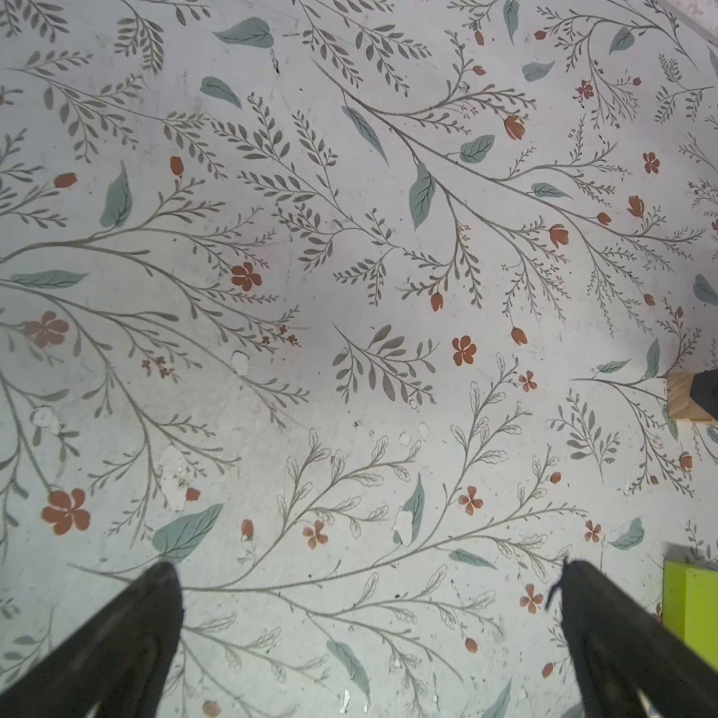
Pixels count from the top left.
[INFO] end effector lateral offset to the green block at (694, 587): Right 19.3 centimetres
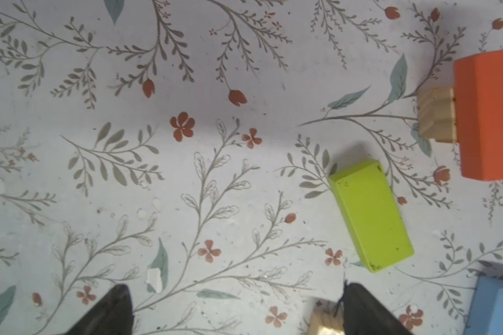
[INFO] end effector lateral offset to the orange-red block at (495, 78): Right 12.4 centimetres
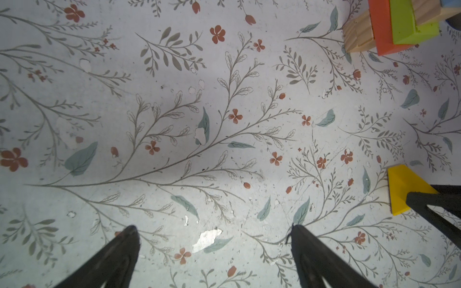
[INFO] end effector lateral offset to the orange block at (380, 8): Right 15.9 centimetres
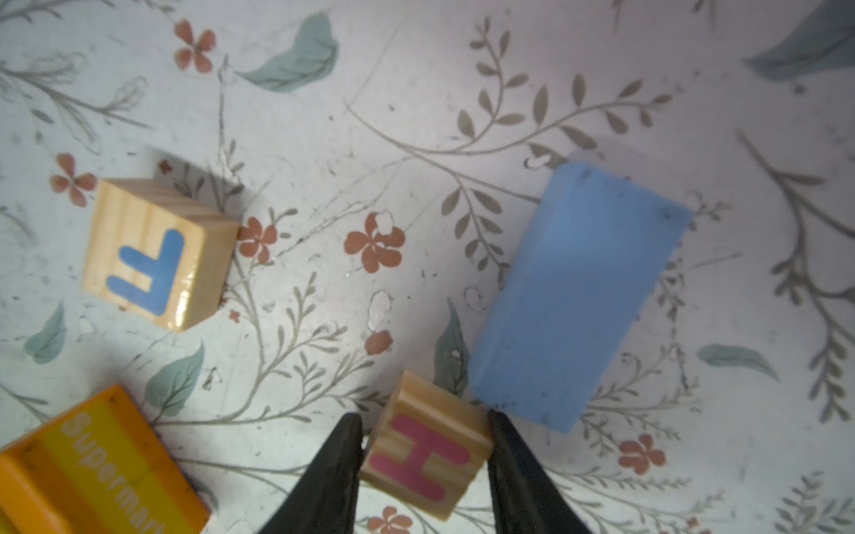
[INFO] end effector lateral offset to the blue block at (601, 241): Right 4.2 centimetres
